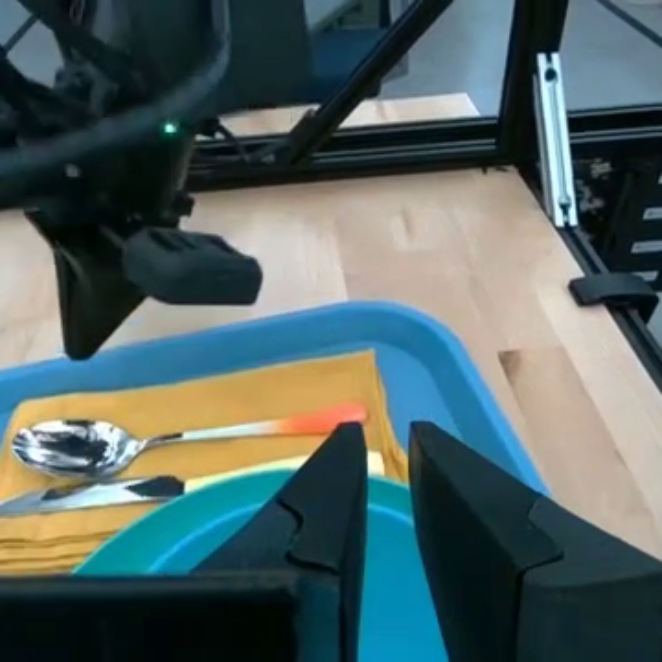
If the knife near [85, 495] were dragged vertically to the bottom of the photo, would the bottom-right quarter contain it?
no
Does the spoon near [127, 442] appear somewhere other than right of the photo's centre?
yes
